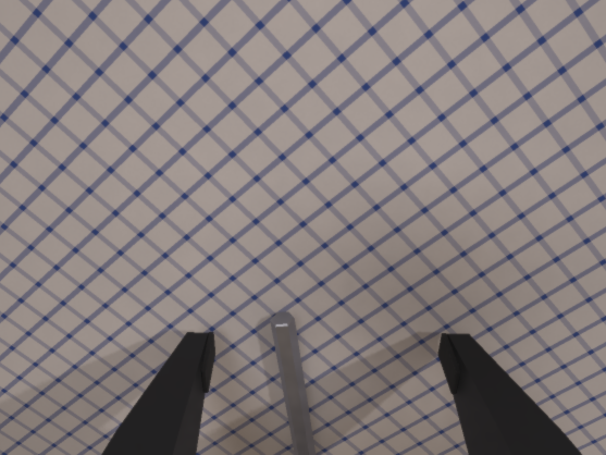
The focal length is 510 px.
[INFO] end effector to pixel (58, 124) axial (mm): 9
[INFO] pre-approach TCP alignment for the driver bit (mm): left by 9; down by 15
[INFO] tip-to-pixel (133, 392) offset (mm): left by 61; down by 28; forward by 7
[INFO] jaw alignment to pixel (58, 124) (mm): left by 67; up by 61
